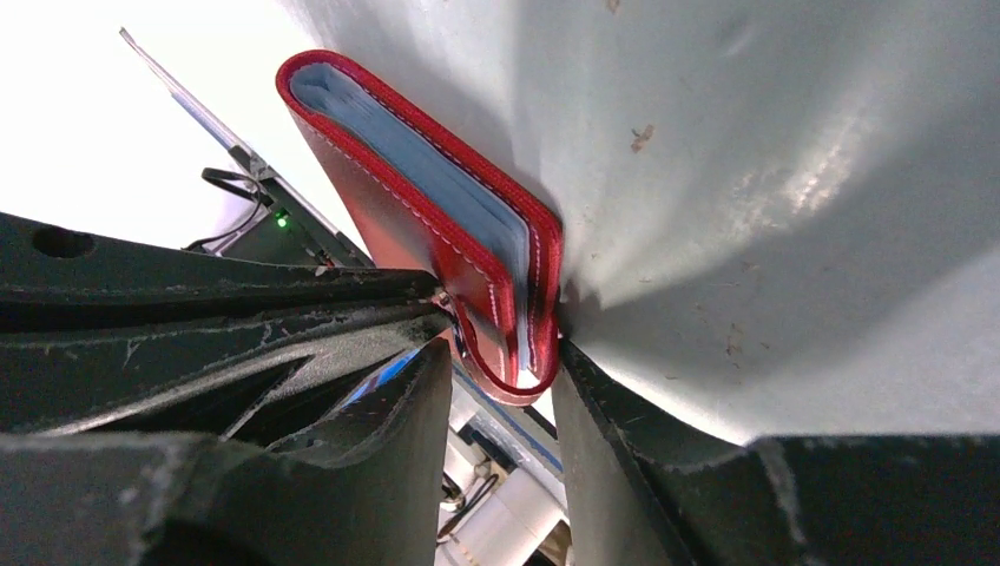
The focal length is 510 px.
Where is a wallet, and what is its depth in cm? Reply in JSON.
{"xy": [449, 221], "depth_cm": 10.2}
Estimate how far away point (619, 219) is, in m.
0.08
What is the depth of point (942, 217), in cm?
4.2
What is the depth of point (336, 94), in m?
0.12
